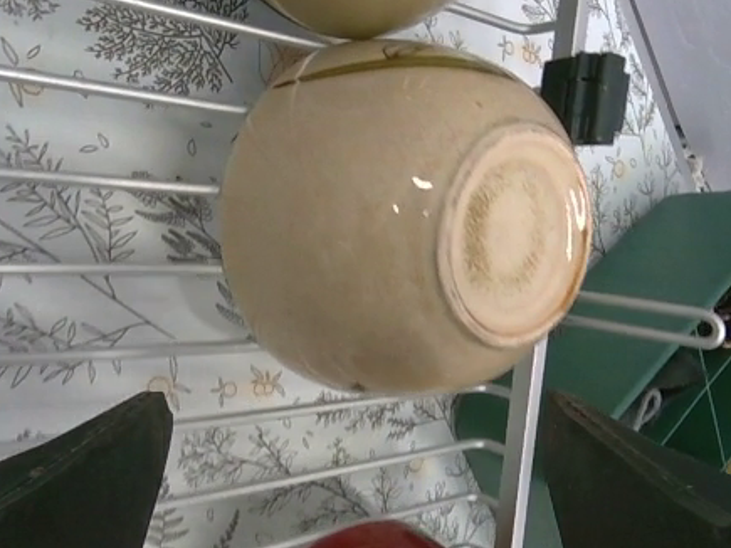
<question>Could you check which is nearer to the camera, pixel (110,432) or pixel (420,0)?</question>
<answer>Pixel (110,432)</answer>
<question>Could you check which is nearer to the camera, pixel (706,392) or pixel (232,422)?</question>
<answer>Pixel (232,422)</answer>
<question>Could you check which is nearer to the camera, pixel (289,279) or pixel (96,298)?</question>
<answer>Pixel (289,279)</answer>
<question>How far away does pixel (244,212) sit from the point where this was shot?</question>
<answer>185 mm</answer>
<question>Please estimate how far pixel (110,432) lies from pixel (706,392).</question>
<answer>314 mm</answer>
